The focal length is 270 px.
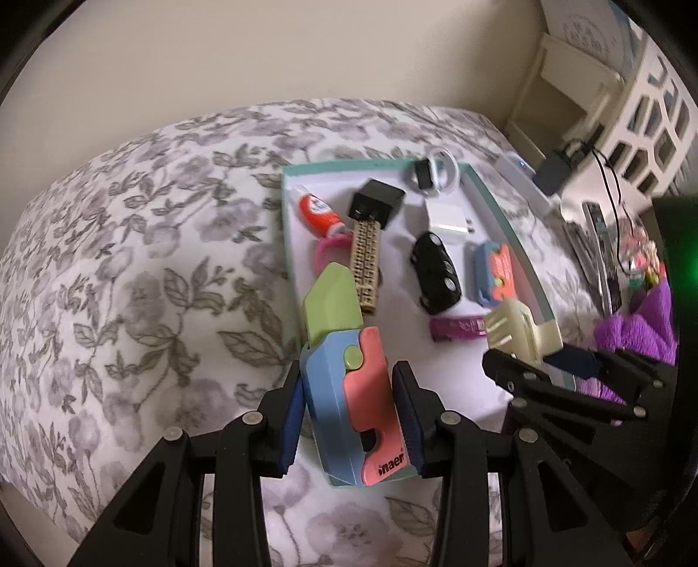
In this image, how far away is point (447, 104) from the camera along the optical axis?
0.434 m

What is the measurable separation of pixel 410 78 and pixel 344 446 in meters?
0.581

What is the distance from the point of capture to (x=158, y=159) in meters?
0.305

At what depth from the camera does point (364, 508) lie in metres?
0.154

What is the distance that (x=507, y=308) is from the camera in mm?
146

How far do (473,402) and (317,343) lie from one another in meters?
0.156

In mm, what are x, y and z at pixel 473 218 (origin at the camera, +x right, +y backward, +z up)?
(146, -278, 94)

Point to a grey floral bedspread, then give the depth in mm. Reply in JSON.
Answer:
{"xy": [131, 262], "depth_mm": 226}

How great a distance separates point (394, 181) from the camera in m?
0.291

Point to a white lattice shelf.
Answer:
(655, 122)

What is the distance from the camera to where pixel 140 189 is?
27.4 cm

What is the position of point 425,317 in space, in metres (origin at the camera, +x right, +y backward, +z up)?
(0.066, -0.221, -0.015)

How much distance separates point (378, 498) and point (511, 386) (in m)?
0.128

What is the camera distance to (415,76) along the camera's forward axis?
0.376 m

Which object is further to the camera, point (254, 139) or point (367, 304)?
point (254, 139)

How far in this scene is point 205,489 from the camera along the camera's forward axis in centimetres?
14.7

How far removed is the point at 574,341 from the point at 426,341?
0.646 feet

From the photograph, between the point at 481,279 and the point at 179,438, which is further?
the point at 481,279

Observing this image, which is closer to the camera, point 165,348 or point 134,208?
point 165,348
